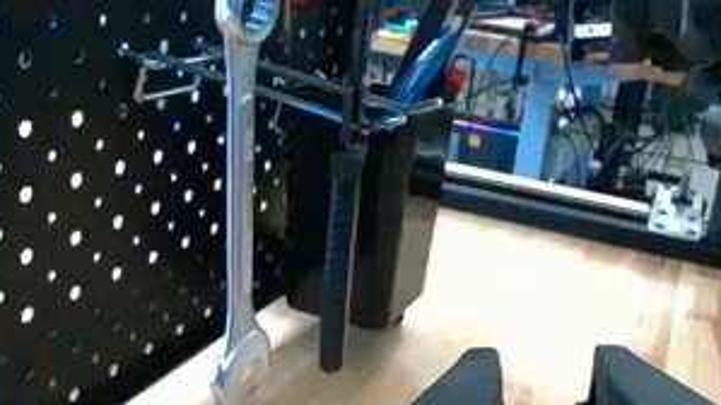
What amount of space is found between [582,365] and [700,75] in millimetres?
300

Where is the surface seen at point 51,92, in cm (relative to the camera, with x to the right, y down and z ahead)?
(-10.6, -3.8, 29.5)

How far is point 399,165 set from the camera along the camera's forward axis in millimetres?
421

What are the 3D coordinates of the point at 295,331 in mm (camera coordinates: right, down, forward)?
(-40, 83, 509)

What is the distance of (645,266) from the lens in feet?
2.230

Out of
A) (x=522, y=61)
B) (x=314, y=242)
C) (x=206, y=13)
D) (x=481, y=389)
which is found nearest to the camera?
(x=481, y=389)

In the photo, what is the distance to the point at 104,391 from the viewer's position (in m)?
0.365

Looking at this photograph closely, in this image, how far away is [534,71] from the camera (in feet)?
7.395

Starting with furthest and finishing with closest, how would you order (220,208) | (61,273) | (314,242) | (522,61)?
(522,61) → (314,242) → (220,208) → (61,273)

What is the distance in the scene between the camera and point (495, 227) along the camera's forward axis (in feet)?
2.458

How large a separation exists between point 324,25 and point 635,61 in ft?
0.796

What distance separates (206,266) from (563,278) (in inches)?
12.98

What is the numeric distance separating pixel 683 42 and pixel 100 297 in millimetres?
416

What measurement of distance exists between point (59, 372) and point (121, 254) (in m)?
0.054

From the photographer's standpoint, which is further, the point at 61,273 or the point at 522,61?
the point at 522,61

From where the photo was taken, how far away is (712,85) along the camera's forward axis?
2.110 ft

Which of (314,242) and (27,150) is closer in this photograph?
(27,150)

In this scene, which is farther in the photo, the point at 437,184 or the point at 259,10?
the point at 437,184

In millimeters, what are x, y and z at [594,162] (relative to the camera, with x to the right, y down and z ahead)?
(895, -153, 2902)

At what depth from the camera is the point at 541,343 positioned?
51.9 centimetres

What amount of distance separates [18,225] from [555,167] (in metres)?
2.343

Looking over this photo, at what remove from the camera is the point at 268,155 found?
0.443 meters

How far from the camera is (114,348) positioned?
365 millimetres
